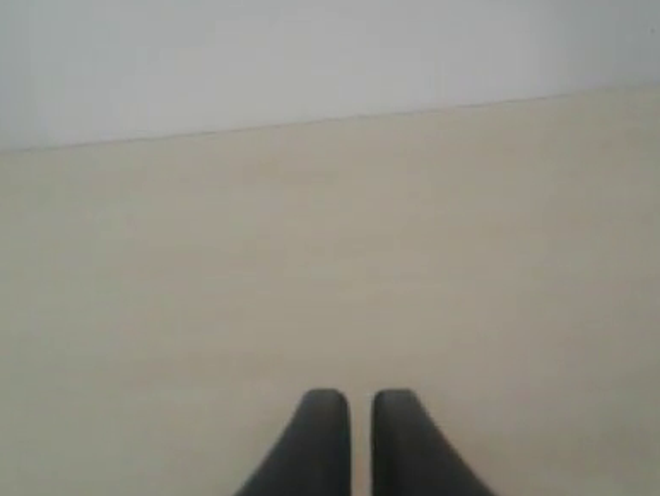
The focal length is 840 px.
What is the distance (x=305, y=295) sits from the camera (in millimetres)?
470

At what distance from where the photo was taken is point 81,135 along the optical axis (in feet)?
2.169

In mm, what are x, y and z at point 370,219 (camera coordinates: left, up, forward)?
(-26, 18, 535)

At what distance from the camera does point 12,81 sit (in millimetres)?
635

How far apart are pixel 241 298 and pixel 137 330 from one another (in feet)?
0.193

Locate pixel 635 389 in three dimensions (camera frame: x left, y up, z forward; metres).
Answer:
(-0.141, -0.065, 0.383)

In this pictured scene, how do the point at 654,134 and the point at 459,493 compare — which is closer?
the point at 459,493

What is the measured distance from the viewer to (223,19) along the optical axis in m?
0.615

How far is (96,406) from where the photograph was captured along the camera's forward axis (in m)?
0.407

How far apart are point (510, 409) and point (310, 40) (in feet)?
1.144

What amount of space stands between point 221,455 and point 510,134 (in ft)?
1.169

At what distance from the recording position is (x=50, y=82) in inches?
25.08

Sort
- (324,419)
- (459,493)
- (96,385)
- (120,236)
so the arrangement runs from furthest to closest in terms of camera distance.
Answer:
(120,236)
(96,385)
(324,419)
(459,493)

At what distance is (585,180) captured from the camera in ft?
1.815

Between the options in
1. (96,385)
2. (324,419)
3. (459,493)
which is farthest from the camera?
(96,385)

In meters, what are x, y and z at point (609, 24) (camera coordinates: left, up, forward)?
(-0.210, 0.167, 0.629)

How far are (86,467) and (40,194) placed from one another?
0.282 metres

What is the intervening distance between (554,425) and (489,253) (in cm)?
14.2

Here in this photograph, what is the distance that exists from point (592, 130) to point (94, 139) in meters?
0.378

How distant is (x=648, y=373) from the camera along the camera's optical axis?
0.391 metres

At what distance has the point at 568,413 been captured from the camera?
375 millimetres

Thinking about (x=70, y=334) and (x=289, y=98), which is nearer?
(x=70, y=334)
